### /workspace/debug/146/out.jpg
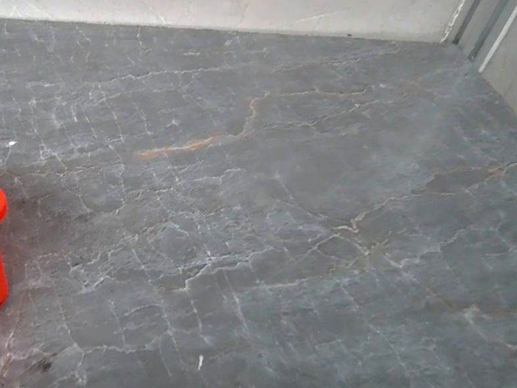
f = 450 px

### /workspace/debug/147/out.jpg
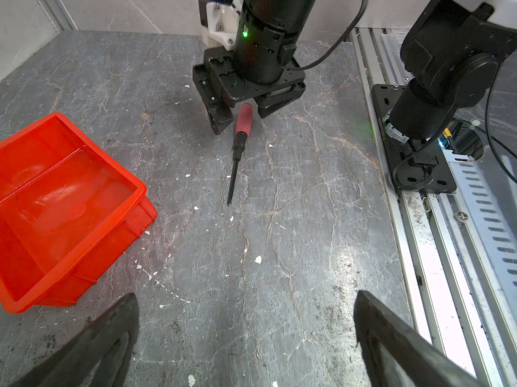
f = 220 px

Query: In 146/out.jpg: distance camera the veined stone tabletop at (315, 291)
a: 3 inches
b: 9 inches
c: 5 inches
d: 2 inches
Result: b
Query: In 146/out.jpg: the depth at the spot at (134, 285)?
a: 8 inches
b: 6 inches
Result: a
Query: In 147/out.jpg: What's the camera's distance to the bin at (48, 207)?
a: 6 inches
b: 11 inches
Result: b
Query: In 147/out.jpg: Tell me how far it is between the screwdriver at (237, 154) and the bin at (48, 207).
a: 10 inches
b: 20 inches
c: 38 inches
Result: a
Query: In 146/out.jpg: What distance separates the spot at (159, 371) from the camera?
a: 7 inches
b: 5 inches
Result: a
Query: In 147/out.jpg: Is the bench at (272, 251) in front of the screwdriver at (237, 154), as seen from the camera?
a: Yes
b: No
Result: a
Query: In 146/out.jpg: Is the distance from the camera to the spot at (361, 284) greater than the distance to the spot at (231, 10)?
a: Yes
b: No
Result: b
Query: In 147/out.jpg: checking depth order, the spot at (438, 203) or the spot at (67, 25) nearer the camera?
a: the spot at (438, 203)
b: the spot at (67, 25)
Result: a
